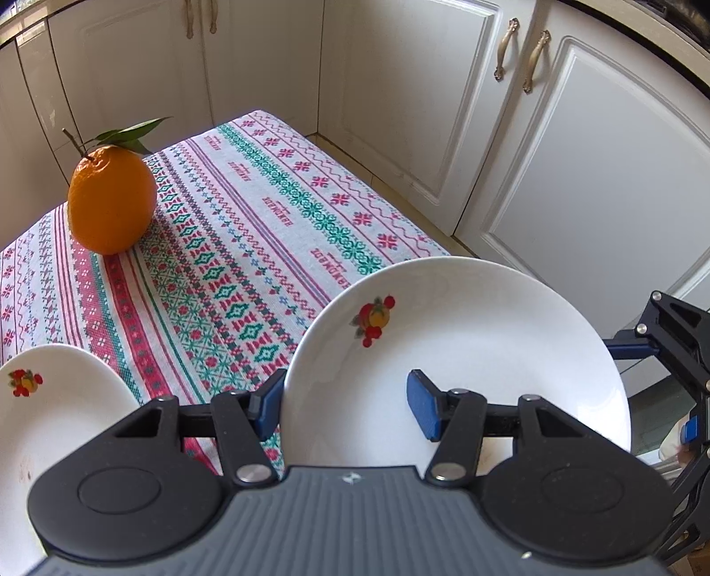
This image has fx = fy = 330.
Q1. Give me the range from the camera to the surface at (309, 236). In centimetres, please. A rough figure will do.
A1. 24

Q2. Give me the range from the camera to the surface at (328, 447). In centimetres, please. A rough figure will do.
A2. 14

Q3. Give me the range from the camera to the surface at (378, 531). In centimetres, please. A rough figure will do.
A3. 5

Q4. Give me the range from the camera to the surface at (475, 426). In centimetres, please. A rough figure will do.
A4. 8

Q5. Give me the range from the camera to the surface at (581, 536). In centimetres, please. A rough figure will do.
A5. 3

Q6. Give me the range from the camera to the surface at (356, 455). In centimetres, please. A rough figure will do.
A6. 14

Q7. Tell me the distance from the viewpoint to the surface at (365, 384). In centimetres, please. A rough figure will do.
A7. 16

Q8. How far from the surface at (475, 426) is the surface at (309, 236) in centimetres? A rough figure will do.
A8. 19

